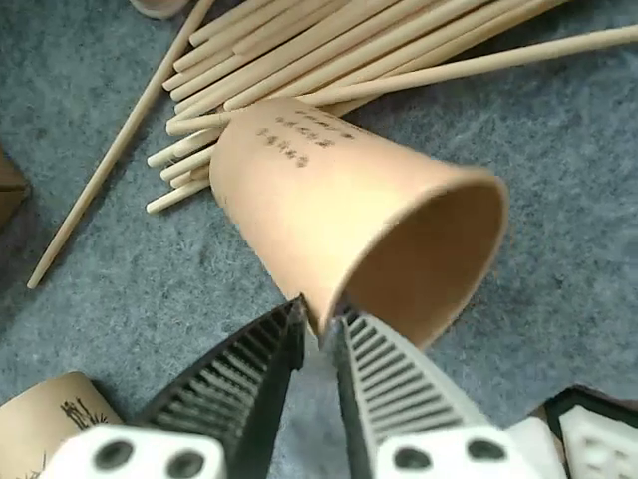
The nearer to the camera, of the surface at 464,272 and the brown paper cup at 349,210, is the brown paper cup at 349,210.
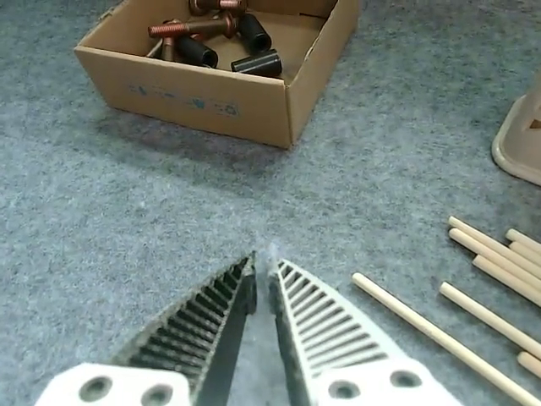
The nearer to the camera, of the surface at 538,270 and the surface at 143,112, is the surface at 538,270.
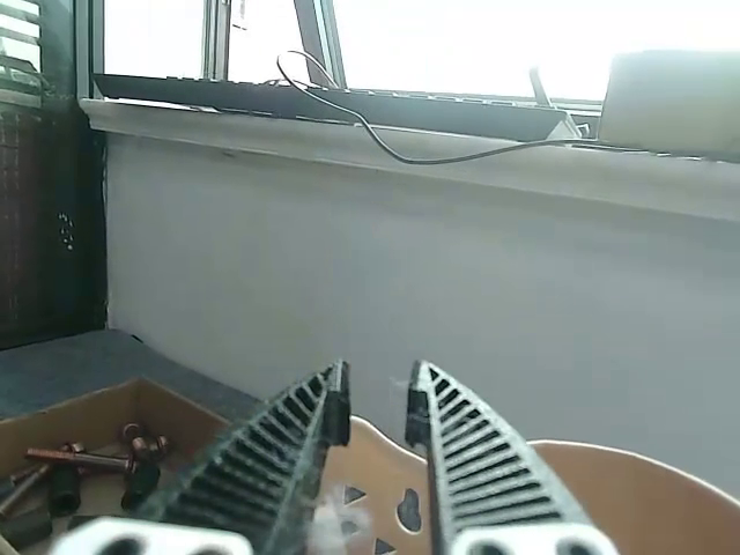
The nearer to the camera, of the surface at 682,406 and the cup at 648,487, is the cup at 648,487.
